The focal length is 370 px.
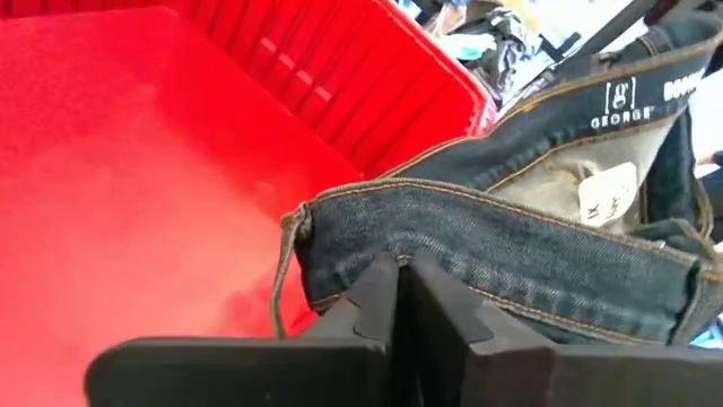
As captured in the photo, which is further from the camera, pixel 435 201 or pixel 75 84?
pixel 75 84

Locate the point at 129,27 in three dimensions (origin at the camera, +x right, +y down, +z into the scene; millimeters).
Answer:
(-279, -213, 429)

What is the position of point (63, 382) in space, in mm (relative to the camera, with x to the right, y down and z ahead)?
(-192, 112, 231)

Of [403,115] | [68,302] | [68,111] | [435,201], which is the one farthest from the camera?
[403,115]

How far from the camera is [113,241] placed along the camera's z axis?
0.965ft

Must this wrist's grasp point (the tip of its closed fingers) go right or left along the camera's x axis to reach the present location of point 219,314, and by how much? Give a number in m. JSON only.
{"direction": "left", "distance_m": 0.132}

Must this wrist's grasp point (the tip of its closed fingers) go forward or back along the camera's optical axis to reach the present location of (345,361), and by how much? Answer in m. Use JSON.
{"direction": "back", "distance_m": 0.075}

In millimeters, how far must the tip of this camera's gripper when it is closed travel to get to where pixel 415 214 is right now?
29

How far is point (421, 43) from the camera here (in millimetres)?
399

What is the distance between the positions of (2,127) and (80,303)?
0.16 m

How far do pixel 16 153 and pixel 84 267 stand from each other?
0.11 metres

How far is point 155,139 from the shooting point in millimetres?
369

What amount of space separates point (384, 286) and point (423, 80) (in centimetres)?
37.6

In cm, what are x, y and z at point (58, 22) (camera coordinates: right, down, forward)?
(-31.7, -19.2, 37.5)

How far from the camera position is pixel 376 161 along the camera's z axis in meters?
0.48

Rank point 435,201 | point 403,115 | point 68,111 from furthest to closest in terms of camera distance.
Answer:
point 403,115 > point 68,111 > point 435,201

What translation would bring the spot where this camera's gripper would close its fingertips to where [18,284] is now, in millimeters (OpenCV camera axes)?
(-244, 33, 135)

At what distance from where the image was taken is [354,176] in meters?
0.50

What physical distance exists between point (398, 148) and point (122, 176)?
29.5 cm

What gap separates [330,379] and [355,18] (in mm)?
444

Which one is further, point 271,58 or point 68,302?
point 271,58

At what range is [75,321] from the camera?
251mm

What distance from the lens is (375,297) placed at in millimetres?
74

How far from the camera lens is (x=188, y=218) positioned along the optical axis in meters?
0.34

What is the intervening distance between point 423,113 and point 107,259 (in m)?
0.34

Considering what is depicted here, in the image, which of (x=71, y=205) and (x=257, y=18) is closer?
(x=71, y=205)

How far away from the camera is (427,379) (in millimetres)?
76
